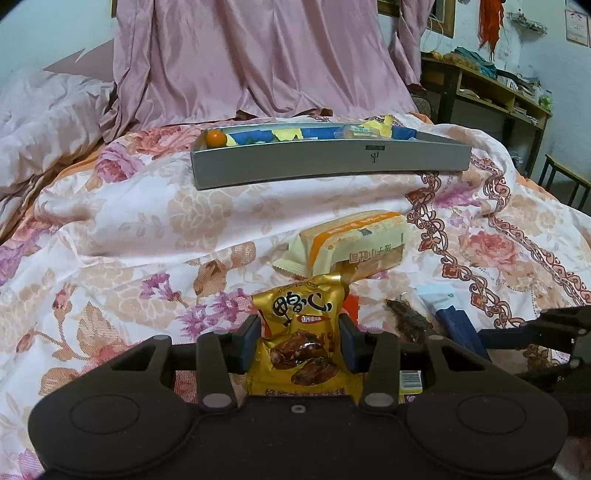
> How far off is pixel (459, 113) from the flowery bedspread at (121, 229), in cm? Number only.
172.6
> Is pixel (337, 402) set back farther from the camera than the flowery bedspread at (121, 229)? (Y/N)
N.
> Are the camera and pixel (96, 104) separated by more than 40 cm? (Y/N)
Y.
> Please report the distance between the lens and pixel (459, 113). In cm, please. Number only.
126.7
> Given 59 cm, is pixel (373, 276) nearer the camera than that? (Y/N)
Y.
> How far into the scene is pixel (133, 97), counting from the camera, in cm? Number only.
69.1
